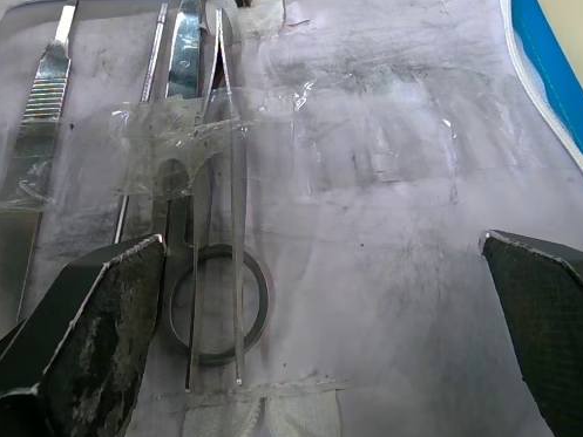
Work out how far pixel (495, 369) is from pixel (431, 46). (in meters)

0.090 m

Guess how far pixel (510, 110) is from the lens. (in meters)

0.118 m

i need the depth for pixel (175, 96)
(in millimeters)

124 mm

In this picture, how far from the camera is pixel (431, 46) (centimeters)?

13.3 cm

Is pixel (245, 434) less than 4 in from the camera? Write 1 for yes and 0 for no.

1

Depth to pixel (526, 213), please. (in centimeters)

10.6 cm

